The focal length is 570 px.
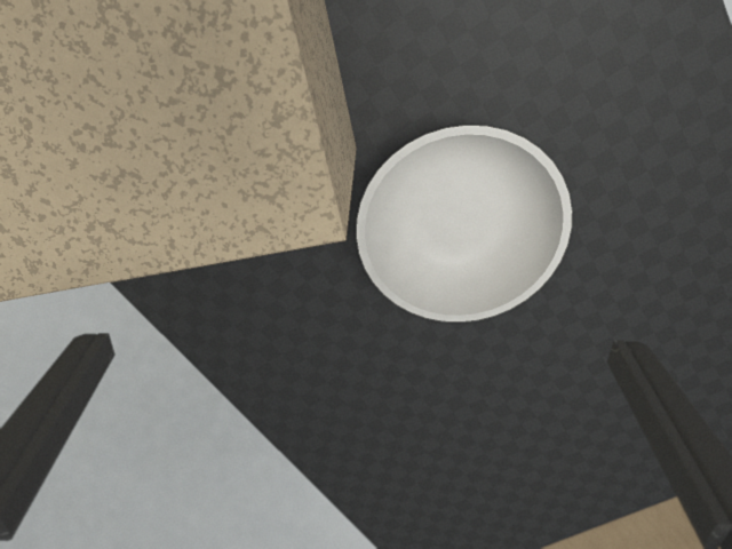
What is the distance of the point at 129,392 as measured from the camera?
28.5cm

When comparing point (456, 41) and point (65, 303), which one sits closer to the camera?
point (456, 41)

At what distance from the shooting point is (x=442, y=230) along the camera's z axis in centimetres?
23.5

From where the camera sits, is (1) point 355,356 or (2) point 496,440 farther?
(2) point 496,440

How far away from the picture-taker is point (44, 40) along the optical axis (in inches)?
4.93

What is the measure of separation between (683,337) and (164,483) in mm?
277

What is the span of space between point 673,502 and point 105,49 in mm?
1577

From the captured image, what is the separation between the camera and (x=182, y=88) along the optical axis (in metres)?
0.130

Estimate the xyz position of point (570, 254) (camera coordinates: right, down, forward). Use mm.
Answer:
(87, -9, 243)

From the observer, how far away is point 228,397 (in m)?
0.285

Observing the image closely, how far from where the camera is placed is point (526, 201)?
223mm

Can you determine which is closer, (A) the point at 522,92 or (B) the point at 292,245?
(B) the point at 292,245

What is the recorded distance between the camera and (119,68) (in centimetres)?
12.8

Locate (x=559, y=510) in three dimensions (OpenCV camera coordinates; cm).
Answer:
(10.9, 13.3, 32.0)

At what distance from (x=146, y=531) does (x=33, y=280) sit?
0.238 m

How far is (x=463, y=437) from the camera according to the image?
11.60 inches

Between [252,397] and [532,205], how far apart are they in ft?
0.534
